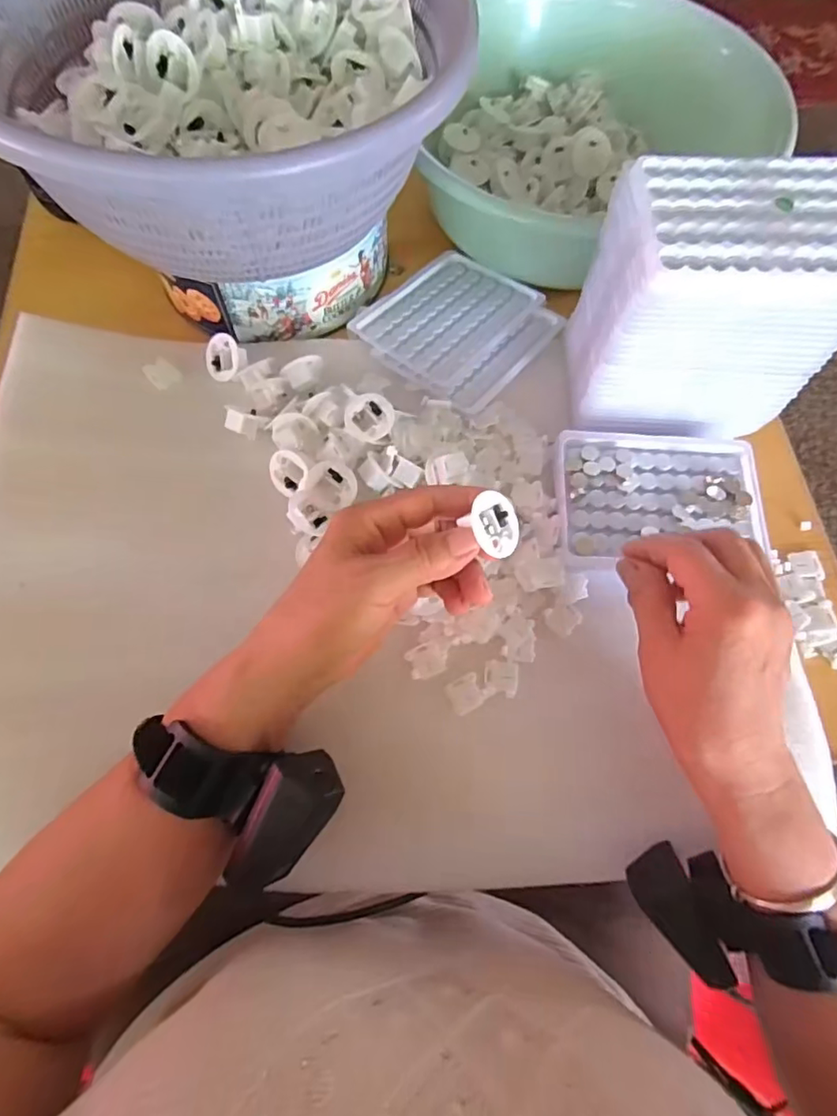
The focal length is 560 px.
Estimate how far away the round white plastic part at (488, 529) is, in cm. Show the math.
Edge pixels: (473, 501), (516, 548)
True span ≈ 3.2 cm
Span in pixels = √((516 - 473)² + (548 - 501)²) = 64 px
Depth = focal length × true span / span in pixels = 560 × 3.2 / 64 = 28.0 cm
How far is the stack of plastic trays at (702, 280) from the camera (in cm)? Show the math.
Edge pixels: (700, 156), (700, 438)
True span ≈ 17.6 cm
Span in pixels = 438 - 156 = 282 px
Depth = focal length × true span / span in pixels = 560 × 17.6 / 282 = 35.0 cm
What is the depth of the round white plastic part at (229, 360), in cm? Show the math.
Edge pixels: (225, 333), (225, 382)
True span ≈ 3.6 cm
Span in pixels = 382 - 333 = 49 px
Depth = focal length × true span / span in pixels = 560 × 3.6 / 49 = 41.1 cm
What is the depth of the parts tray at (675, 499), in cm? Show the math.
Edge pixels: (556, 499), (761, 499)
True span ≈ 13.4 cm
Span in pixels = 761 - 556 = 205 px
Depth = focal length × true span / span in pixels = 560 × 13.4 / 205 = 36.6 cm
